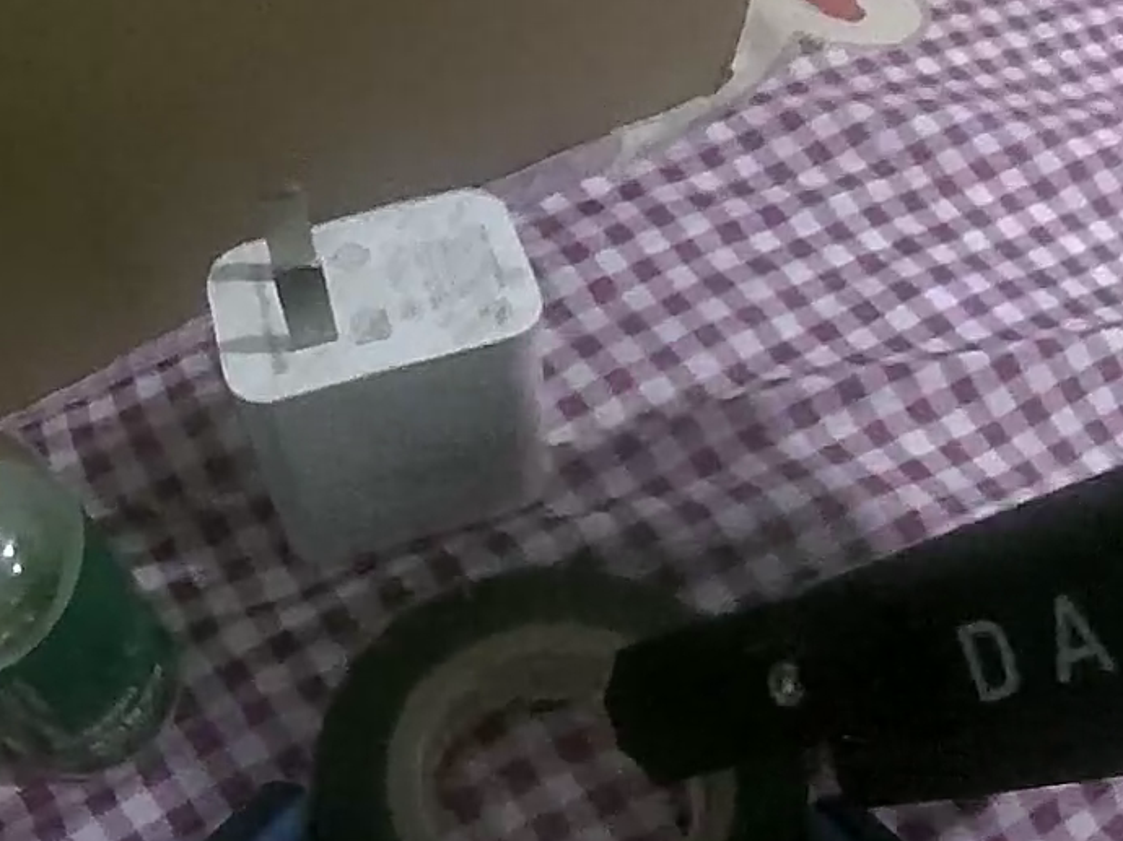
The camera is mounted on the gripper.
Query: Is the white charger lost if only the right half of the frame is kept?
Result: yes
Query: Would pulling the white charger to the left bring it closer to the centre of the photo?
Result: no
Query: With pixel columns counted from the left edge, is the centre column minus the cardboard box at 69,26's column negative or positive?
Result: positive
